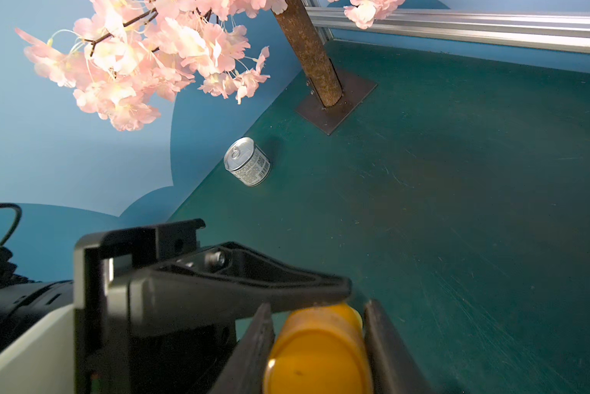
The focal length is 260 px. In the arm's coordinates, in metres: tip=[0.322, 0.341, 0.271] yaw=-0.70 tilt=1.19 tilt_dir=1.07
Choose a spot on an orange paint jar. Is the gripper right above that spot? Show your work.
Orange paint jar: at (320, 360)
Spot straight below the gripper: (419, 372)
Gap right in the image: about 0.010 m, after correcting for the viewing angle (in raw pixels, the point is left of the landing spot)
Gap up in the image: about -0.013 m, after correcting for the viewing angle (in raw pixels, the point is above the landing spot)
Image right, in the arm's axes = (cos(yaw), sin(yaw)) = (cos(-0.70), sin(-0.70)) = (0.765, -0.644)
Image up, in the arm's axes = (-sin(yaw), cos(yaw)) = (0.644, 0.765)
Move = gap right * image right + gap up * image up = 0.010 * (0.765, -0.644) + (-0.013) * (0.644, 0.765) = (-0.001, -0.016) m
Target = tip + move = (0.322, 0.341) + (-0.001, -0.016) = (0.321, 0.325) m
Length of the move = sqrt((-0.001)^2 + (-0.016)^2) = 0.016 m
Lined up (within 0.02 m)? 0.016 < 0.02, so yes
